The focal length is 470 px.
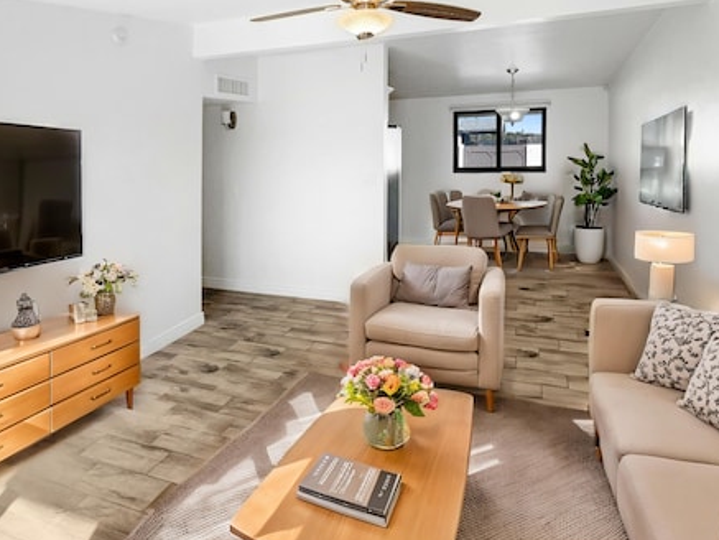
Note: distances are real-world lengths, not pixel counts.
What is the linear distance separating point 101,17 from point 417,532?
3.53 meters

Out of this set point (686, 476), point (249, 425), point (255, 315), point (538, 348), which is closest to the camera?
point (686, 476)

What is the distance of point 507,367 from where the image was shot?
3.43 metres

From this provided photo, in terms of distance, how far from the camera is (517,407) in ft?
9.43

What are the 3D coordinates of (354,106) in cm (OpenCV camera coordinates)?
(-4, -172, 486)

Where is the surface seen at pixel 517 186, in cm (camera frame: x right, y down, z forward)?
(268, -141, 777)

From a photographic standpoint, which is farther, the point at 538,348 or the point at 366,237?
the point at 366,237

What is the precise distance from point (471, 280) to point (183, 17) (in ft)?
9.65

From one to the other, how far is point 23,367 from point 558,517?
8.09ft

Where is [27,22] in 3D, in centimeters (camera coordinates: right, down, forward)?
(-185, -139, 269)

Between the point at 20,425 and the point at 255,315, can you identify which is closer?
the point at 20,425

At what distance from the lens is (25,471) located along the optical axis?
2386 millimetres

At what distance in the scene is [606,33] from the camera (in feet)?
14.6

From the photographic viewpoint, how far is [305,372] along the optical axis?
345 centimetres

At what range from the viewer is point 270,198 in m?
5.39

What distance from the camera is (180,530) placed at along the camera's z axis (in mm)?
1959

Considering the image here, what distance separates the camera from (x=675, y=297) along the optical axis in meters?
3.56

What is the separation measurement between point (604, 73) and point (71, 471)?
7.12m

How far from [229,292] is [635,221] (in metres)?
4.68

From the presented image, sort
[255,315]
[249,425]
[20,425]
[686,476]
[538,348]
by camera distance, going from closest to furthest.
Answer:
[686,476]
[20,425]
[249,425]
[538,348]
[255,315]

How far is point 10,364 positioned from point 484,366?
2.37m

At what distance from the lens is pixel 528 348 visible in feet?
12.4

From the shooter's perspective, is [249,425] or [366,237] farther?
[366,237]
